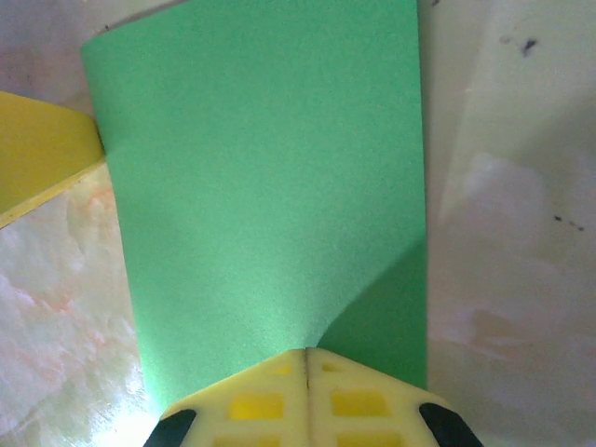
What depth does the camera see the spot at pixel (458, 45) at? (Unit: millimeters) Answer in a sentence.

The spot at pixel (458, 45) lies at roughly 61 mm from the camera.

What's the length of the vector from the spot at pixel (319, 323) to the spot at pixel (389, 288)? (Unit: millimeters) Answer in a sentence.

The Euclidean distance from the spot at pixel (319, 323) to the spot at pixel (389, 288) measures 21 mm.

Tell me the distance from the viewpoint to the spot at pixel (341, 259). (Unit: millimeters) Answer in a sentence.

In this image, the depth of the spot at pixel (341, 259) is roughly 82 mm.

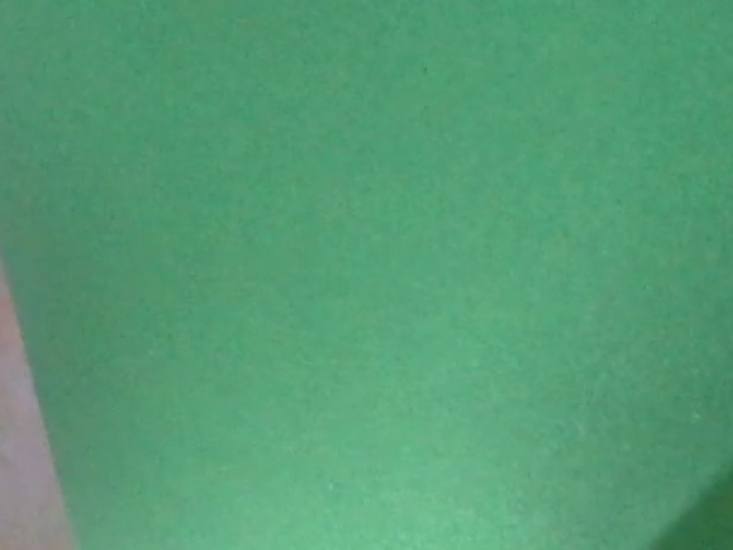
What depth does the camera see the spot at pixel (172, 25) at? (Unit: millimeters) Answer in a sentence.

The spot at pixel (172, 25) lies at roughly 104 mm from the camera.

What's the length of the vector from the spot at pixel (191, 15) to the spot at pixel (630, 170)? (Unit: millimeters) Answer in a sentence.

The Euclidean distance from the spot at pixel (191, 15) to the spot at pixel (630, 170) measures 51 mm.

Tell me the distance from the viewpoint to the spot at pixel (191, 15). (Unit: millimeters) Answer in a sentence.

In this image, the depth of the spot at pixel (191, 15) is roughly 102 mm.

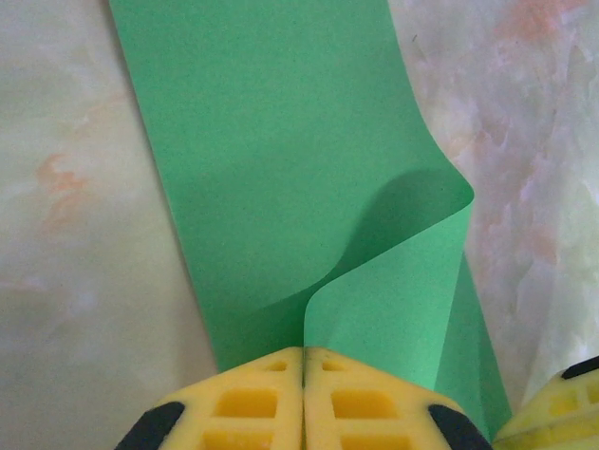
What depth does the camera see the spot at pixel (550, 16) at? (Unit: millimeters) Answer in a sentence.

The spot at pixel (550, 16) lies at roughly 211 mm from the camera.

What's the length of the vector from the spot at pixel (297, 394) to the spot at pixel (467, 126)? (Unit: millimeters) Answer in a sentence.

The Euclidean distance from the spot at pixel (297, 394) to the spot at pixel (467, 126) measures 131 mm.

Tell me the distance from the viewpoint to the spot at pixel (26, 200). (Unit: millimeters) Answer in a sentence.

In this image, the depth of the spot at pixel (26, 200) is roughly 73 mm.

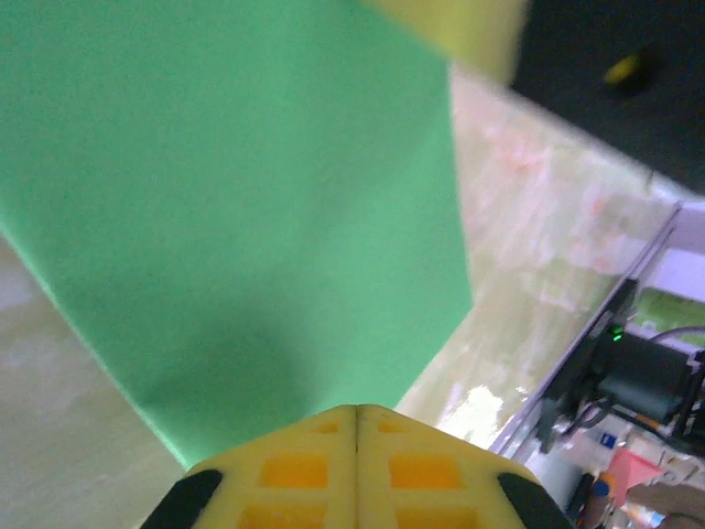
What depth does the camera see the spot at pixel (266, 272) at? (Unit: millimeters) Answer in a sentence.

The spot at pixel (266, 272) lies at roughly 86 mm from the camera.

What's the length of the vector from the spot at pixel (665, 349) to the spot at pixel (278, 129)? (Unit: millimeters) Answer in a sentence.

The Euclidean distance from the spot at pixel (665, 349) to the spot at pixel (278, 129) measures 381 mm.

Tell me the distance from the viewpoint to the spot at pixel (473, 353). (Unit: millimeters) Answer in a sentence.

In this image, the depth of the spot at pixel (473, 353) is roughly 180 mm.

